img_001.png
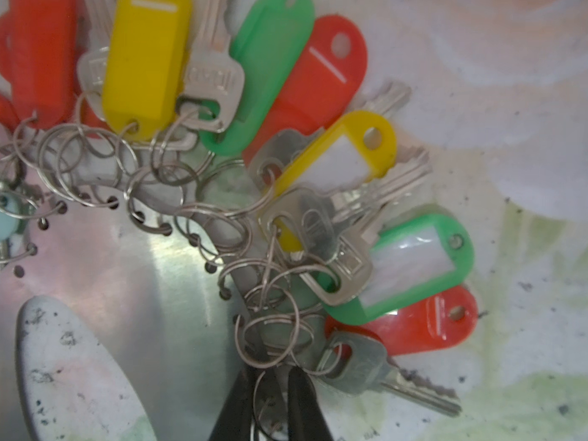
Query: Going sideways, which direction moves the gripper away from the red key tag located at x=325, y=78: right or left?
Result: left
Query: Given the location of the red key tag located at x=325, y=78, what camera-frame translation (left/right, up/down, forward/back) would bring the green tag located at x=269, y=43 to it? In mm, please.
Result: right by 17 millimetres, down by 8 millimetres, forward by 3 millimetres
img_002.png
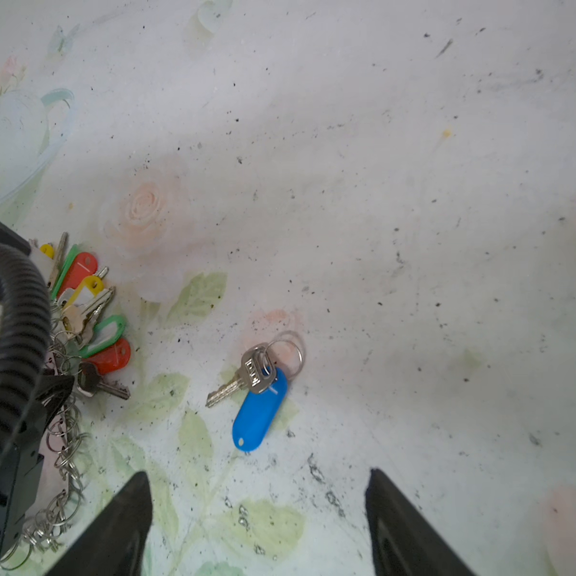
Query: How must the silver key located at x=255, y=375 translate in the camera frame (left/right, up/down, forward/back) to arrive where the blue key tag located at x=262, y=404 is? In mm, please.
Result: right by 4 millimetres, down by 14 millimetres, back by 10 millimetres
